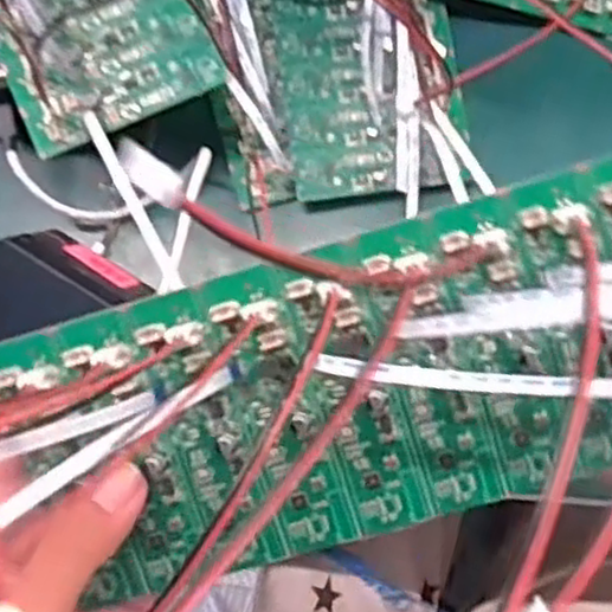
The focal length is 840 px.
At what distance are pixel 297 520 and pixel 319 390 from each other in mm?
40

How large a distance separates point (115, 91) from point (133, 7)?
39mm

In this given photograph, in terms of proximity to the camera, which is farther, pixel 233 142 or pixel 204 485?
pixel 233 142

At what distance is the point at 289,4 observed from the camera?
1.355 ft

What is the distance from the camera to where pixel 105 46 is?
0.368 m

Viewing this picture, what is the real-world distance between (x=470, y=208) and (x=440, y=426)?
0.204 ft

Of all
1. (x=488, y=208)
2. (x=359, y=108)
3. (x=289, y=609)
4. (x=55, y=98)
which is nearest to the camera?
(x=488, y=208)

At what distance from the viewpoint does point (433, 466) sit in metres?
0.237

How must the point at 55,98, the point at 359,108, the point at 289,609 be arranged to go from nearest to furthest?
the point at 55,98 → the point at 359,108 → the point at 289,609

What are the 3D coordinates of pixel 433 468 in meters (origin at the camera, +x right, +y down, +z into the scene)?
(0.037, 0.047, 0.237)

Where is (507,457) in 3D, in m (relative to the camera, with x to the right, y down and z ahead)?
(0.058, 0.043, 0.233)

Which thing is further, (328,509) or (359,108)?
(359,108)

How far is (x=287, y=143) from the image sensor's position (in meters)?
0.398

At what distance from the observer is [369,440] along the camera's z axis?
240 millimetres

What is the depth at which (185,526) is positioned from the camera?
25.3cm

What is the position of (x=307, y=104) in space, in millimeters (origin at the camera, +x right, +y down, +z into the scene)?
(2, -95, 400)

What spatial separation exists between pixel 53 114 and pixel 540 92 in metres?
0.231

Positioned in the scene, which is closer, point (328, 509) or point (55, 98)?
point (328, 509)

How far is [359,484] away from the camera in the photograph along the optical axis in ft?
0.793

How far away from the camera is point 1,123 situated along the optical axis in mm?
387

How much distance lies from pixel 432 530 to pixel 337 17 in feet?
1.080

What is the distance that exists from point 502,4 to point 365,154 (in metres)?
0.101

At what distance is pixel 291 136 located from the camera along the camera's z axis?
0.398 meters
